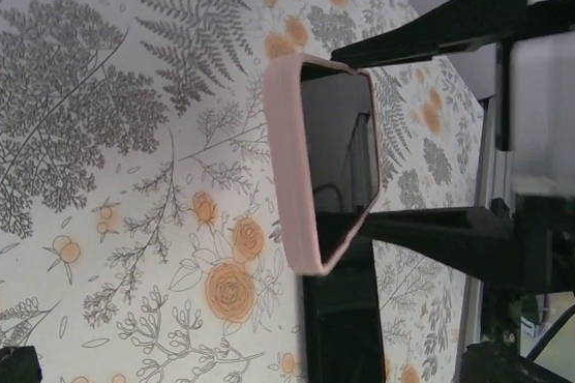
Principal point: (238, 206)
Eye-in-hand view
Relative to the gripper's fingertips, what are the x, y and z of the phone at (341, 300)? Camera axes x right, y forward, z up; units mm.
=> 75, 239, -36
